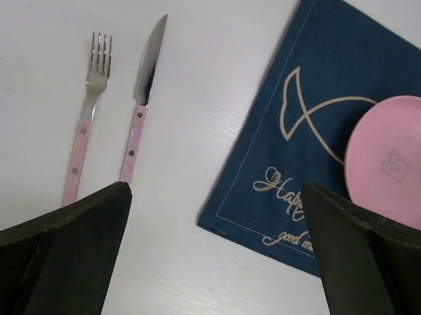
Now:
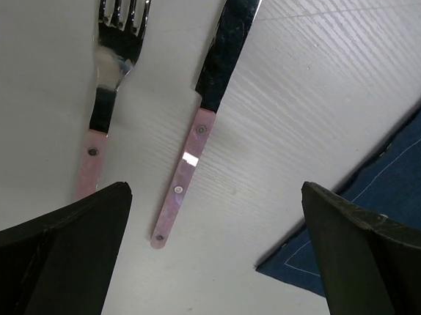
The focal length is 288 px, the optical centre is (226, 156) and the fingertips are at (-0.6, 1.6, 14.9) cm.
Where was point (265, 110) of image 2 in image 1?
[174, 106]
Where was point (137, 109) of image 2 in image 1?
[106, 109]
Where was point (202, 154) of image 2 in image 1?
[142, 129]
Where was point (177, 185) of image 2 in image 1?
[130, 150]
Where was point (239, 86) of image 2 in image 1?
[158, 95]
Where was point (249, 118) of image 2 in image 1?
[166, 110]
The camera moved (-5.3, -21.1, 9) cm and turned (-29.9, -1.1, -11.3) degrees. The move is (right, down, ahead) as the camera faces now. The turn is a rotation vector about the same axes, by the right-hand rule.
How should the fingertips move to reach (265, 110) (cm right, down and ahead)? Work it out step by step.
In image 1: (174, 106)
Lens distortion: small
Corrected for the turn = (174, 106) rotated by (29.9, 1.1, 11.3) degrees = (197, -95)
Disparity in y = -95 - 110 = -205 px
Pixels from centre = -95 - 156 = -251 px
Depth = (focal length × move down - pixels from centre × move ahead) / disparity = (288 × (-21.1) - (-251) × 9) / (-205) = (-6076.8 - (-2259)) / (-205) = -3817.8 / (-205) = 18.6 cm
Right of the camera = (x - centre x) × depth / focal length = (265 - 226) × 18.6 / 288 = 2.5 cm
Down from the camera = (y - centre y) × depth / focal length = (110 - 156) × 18.6 / 288 = -3.0 cm
From the fingertips = (right, down, depth) - fingertips = (2.5, -3.0, 18.6) - (-0.6, 1.6, 14.9) = (3.1, -4.6, 3.7) cm
Between the fingers? no
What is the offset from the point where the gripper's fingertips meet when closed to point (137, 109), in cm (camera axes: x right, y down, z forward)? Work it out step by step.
In image 1: (106, 109)
Lens distortion: small
Corrected for the turn = (106, 109) rotated by (29.9, 1.1, 11.3) degrees = (110, -109)
Disparity in y = -109 - 109 = -218 px
Pixels from centre = -109 - 156 = -265 px
Depth = (focal length × move down - pixels from centre × move ahead) / disparity = (288 × (-21.1) - (-265) × 9) / (-218) = (-6076.8 - (-2385)) / (-218) = -3691.8 / (-218) = 16.9 cm
Right of the camera = (x - centre x) × depth / focal length = (137 - 226) × 16.9 / 288 = -5.2 cm
Down from the camera = (y - centre y) × depth / focal length = (109 - 156) × 16.9 / 288 = -2.8 cm
From the fingertips = (right, down, depth) - fingertips = (-5.2, -2.8, 16.9) - (-0.6, 1.6, 14.9) = (-4.6, -4.4, 2.0) cm
Between the fingers? no
